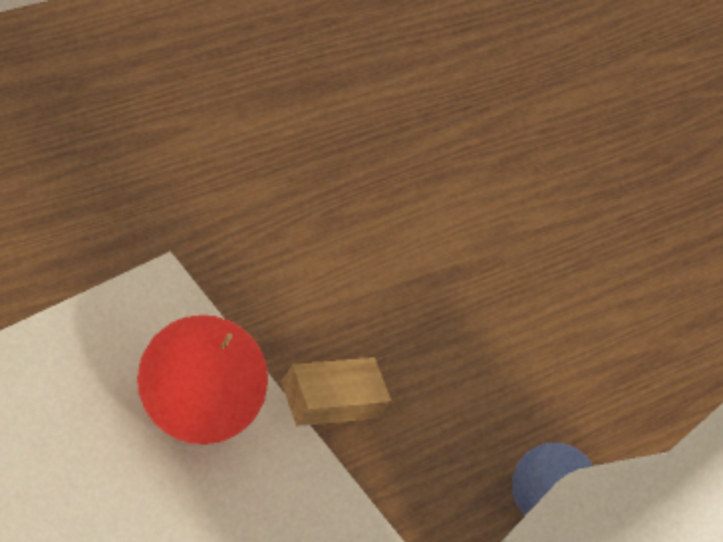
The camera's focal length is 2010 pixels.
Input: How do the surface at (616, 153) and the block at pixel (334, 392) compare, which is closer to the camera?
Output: That would be the block at pixel (334, 392).
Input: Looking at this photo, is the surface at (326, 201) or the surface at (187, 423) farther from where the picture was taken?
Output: I think the surface at (326, 201).
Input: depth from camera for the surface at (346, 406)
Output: I'd estimate 38.6 inches.
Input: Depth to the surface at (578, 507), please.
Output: Roughly 29.7 inches.
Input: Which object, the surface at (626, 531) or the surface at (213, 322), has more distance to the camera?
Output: The surface at (213, 322) is farther.
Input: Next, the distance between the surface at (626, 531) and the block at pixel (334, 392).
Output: About 10.8 inches, straight-line.
